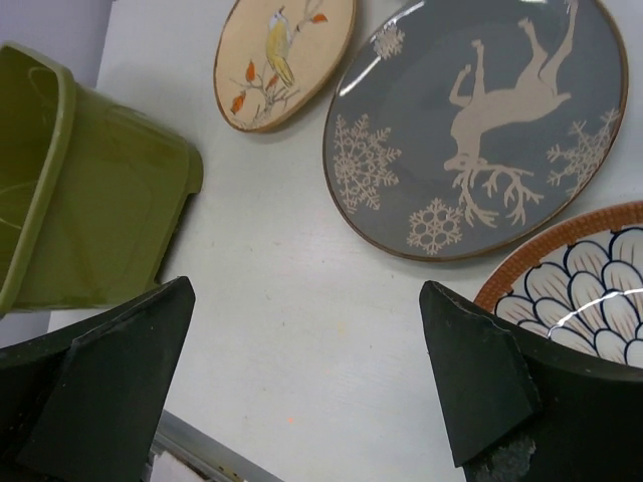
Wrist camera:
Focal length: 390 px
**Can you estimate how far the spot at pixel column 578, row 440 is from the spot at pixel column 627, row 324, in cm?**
19.9

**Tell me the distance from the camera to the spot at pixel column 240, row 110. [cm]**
43.7

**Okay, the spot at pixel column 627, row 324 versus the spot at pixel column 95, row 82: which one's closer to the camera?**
spot at pixel column 627, row 324

